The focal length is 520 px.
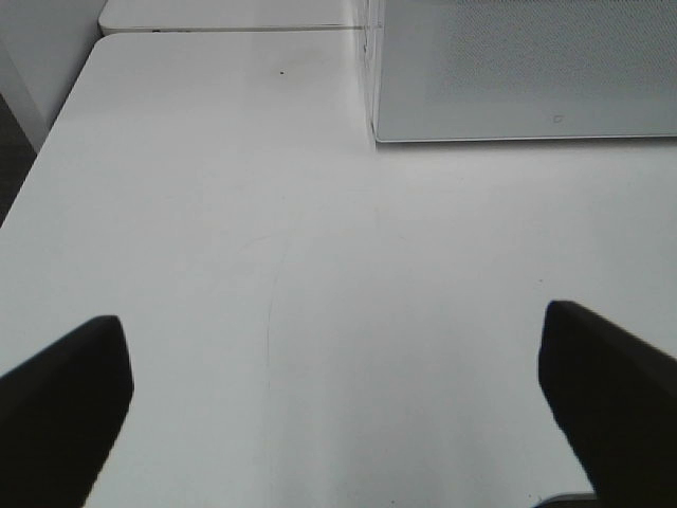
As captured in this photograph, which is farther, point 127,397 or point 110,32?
point 110,32

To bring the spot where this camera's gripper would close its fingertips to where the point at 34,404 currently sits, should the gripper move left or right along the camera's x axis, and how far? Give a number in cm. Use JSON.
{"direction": "left", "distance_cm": 4.9}

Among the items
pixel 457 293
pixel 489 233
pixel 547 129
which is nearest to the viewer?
pixel 457 293

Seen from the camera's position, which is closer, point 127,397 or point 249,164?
point 127,397

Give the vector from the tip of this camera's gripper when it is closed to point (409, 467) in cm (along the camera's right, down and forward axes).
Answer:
(4.8, 12.2, 22.0)

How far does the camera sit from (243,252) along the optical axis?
0.46 meters

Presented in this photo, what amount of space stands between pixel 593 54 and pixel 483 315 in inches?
9.80

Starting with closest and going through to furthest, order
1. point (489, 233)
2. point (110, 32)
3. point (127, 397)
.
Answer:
point (127, 397), point (489, 233), point (110, 32)

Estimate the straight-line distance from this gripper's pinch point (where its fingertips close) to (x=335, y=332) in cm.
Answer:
28.8

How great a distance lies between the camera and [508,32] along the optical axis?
44.0cm

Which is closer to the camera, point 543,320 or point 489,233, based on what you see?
point 543,320

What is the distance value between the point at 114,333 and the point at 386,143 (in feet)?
1.50

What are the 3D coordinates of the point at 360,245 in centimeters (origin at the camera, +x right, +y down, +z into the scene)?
(2.1, 1.3, 46.0)

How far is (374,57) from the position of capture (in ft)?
1.58

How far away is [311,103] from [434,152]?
155 mm

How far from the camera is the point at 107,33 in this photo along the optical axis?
69.8 centimetres

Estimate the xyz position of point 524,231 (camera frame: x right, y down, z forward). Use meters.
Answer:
(0.167, 0.000, 0.468)

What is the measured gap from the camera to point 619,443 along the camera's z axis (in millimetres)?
94

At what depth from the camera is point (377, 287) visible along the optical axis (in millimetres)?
431

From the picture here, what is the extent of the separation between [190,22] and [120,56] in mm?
107

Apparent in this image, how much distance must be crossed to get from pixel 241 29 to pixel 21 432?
686mm

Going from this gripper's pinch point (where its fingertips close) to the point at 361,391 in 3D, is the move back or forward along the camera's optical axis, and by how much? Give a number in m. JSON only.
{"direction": "forward", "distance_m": 0.254}

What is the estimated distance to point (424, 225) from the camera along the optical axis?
474 millimetres

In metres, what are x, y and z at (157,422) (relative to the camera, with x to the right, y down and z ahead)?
(-0.123, 0.132, 0.361)

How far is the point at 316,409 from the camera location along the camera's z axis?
36.6cm

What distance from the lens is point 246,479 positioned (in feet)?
1.11

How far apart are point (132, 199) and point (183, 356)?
0.18 m
